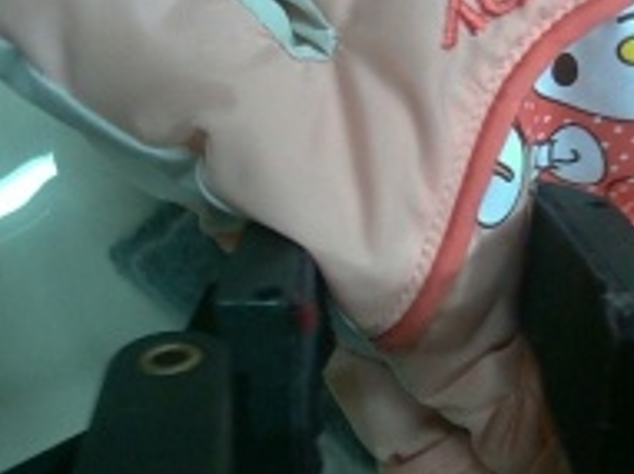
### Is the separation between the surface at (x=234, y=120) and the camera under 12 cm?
Yes

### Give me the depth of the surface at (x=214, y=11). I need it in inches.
Around 3.4 in

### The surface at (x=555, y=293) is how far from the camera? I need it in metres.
Around 0.082 m

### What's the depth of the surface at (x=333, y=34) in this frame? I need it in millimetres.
Around 90 mm

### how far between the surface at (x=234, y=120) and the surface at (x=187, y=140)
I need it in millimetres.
Around 7 mm

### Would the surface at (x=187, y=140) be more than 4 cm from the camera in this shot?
Yes

